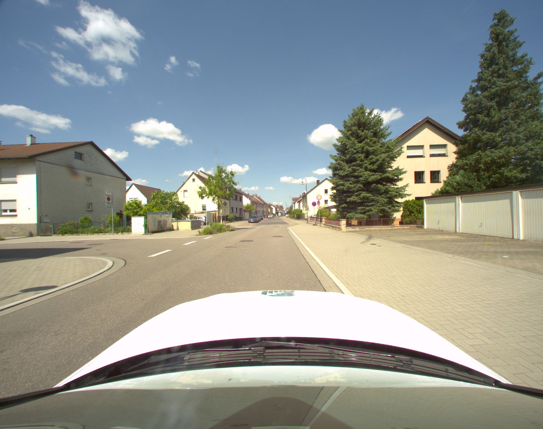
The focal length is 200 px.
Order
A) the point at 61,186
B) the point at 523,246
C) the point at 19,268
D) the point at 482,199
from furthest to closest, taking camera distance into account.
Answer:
1. the point at 61,186
2. the point at 482,199
3. the point at 523,246
4. the point at 19,268

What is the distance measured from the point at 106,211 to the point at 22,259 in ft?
66.5

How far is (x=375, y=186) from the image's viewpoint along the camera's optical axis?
1569cm

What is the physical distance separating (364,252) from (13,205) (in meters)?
30.0

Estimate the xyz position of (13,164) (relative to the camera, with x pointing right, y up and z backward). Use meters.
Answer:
(-24.03, 4.38, -18.67)

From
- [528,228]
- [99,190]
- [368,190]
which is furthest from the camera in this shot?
[99,190]

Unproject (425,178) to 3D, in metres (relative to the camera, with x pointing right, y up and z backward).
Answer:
(16.14, 3.73, -21.82)

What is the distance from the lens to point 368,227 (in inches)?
625

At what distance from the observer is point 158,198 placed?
22582 millimetres

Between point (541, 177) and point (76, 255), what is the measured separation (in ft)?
87.8

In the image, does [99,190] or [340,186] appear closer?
[340,186]

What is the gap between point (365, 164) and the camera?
16.0m

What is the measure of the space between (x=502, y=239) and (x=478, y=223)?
7.35ft

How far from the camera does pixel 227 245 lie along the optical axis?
10.4 m

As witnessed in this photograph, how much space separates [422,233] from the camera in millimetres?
12384

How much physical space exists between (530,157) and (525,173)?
115cm

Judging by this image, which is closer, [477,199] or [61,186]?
[477,199]

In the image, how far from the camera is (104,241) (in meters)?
14.8

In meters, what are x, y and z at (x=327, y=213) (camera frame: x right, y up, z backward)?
(6.06, -0.07, -23.75)

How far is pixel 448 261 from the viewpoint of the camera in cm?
560

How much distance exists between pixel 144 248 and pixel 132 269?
485cm

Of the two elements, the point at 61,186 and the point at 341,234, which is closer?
the point at 341,234

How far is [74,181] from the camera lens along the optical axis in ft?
72.3
